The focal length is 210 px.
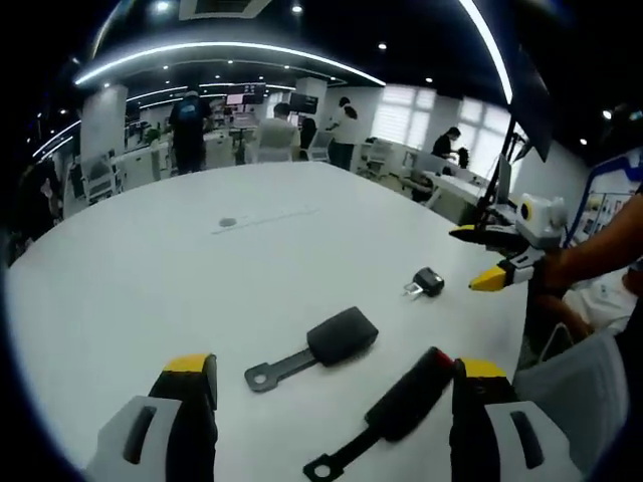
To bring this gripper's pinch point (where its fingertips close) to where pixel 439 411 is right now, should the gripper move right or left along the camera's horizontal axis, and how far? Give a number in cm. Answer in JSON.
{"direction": "right", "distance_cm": 12.1}

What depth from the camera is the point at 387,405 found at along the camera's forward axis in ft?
0.53

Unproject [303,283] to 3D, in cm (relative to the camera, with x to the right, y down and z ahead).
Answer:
(-4.1, 4.0, 31.4)

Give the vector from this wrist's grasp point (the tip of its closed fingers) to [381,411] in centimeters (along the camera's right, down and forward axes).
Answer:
(4.3, 8.6, 4.2)

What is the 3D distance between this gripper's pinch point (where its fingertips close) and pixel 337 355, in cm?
10.6

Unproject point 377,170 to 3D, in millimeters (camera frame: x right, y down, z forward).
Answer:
(915, -1727, 3921)

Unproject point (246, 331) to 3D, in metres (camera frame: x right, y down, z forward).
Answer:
(-0.100, 0.088, 0.225)

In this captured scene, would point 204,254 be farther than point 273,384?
Yes

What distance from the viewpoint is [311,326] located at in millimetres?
255

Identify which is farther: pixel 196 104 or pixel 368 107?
pixel 368 107

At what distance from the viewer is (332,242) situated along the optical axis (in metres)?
0.42

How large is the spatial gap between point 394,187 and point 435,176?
5.142 ft

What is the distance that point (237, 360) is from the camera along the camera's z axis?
193mm

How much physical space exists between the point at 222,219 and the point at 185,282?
205mm

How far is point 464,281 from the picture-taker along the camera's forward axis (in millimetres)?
392

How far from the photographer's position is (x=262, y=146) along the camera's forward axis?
1.95 m

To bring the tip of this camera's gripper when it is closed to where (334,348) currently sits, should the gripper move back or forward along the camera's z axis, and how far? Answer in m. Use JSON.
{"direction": "forward", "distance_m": 0.097}

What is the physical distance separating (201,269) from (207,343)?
0.14 metres

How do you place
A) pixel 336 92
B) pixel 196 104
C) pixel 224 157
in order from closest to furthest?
pixel 196 104 < pixel 224 157 < pixel 336 92

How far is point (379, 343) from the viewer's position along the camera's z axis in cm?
24.8

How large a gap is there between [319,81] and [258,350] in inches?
254.17

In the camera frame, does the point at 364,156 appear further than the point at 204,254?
Yes

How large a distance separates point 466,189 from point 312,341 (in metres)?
2.27

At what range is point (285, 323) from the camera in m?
0.25

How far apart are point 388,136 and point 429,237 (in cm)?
472.5

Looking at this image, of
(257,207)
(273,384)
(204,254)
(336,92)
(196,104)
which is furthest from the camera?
(336,92)

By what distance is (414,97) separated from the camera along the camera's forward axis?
349.8cm
